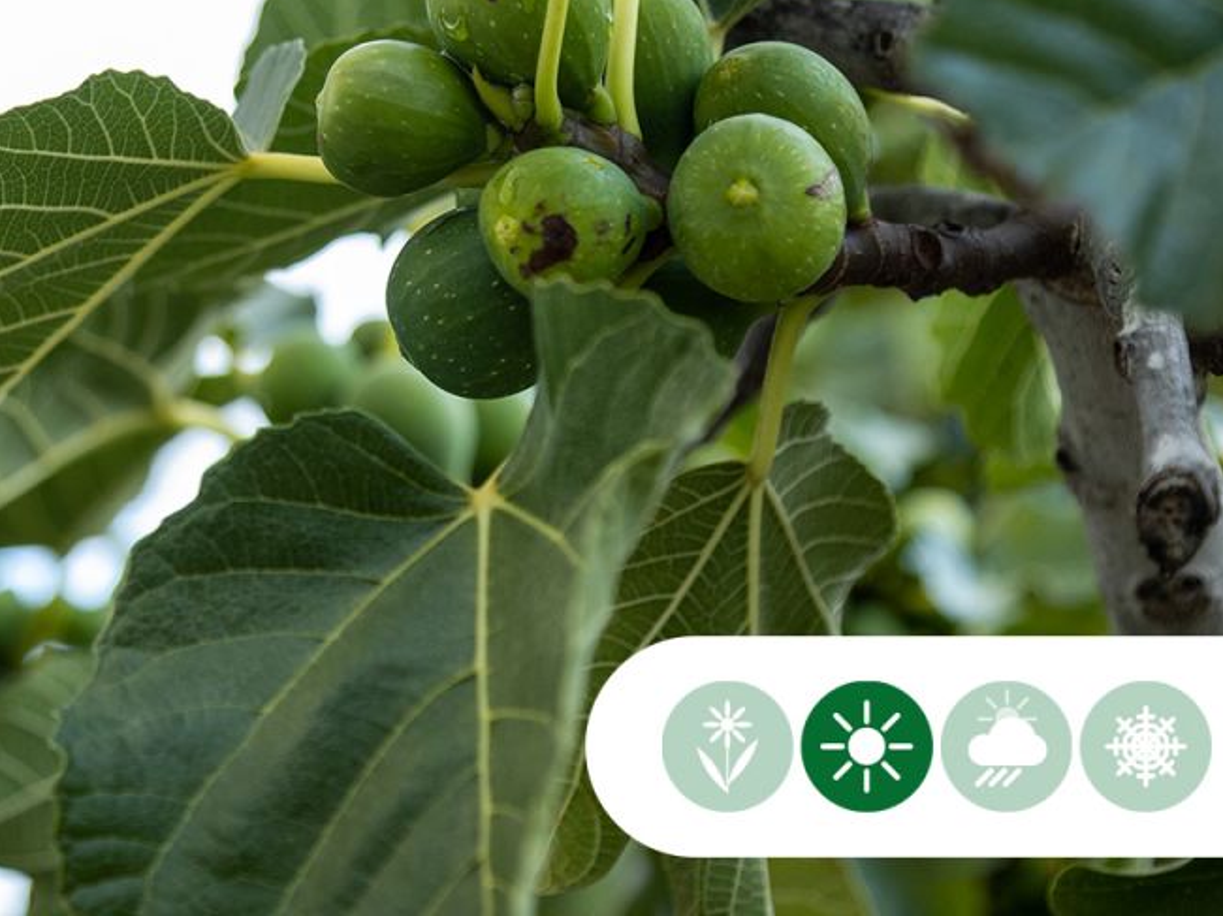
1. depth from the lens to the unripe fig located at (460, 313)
56.7 cm
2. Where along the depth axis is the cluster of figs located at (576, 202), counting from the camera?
53.7 cm
